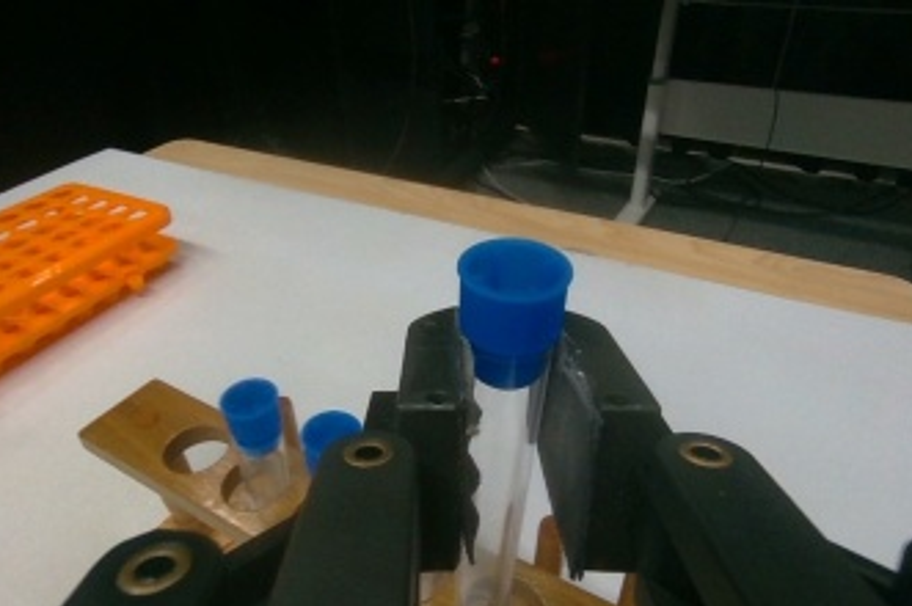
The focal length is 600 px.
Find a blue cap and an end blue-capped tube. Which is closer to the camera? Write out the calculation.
Blue cap: at (513, 271), depth ≈ 7.4 cm
End blue-capped tube: at (329, 420), depth ≈ 16.2 cm
Depths: 7.4 < 16.2
Answer: blue cap
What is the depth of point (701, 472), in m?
0.065
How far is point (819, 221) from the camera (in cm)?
174.7
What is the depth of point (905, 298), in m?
0.433
